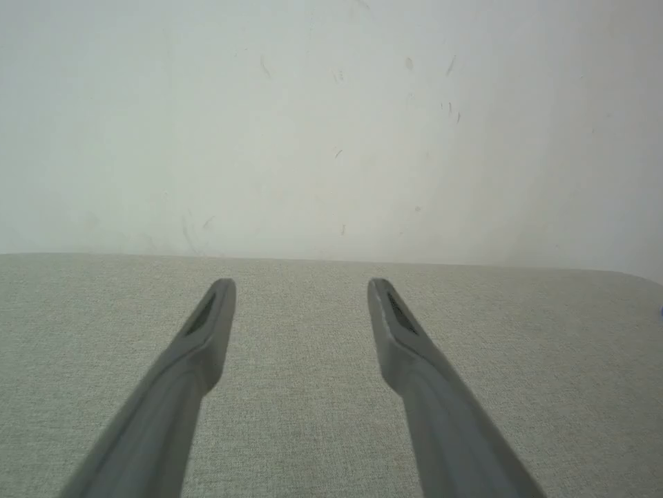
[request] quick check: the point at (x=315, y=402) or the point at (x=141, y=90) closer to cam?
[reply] The point at (x=315, y=402).
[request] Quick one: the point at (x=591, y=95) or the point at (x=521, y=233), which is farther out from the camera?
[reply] The point at (x=521, y=233).
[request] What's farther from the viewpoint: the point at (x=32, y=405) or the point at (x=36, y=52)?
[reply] The point at (x=36, y=52).
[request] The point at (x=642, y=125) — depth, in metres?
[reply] 0.598 metres.
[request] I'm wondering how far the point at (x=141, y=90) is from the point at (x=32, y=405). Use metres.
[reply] 0.407 metres.
